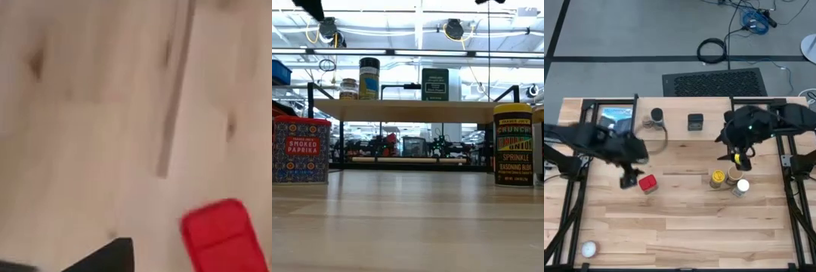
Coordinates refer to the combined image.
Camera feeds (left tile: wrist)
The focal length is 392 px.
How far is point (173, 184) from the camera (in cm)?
35.0
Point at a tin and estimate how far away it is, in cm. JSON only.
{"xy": [224, 262], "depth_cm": 26.3}
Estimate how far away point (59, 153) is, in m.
0.35
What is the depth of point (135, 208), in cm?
34.7
